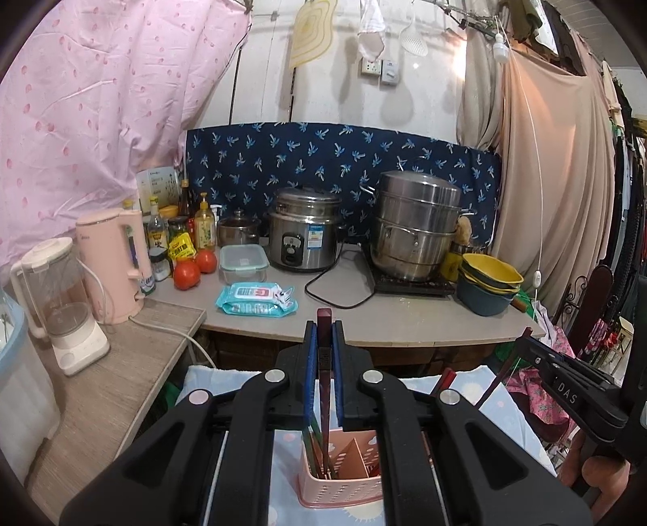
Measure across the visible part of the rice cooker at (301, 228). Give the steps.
Physical span ≈ 23.3 cm
Endpoints: (269, 228), (340, 230)
Apparent span = √((340 - 269)² + (230 - 228)²) = 71 px
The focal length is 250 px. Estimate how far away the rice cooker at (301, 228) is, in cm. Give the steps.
Distance = focal length · physical span / apparent span = 250 · 23.3 / 71 = 82.0 cm
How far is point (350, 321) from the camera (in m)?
0.607
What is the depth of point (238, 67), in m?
0.853
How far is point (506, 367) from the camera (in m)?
0.179
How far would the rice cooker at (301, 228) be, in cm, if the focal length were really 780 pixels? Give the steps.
Distance = focal length · physical span / apparent span = 780 · 23.3 / 71 = 256.0 cm
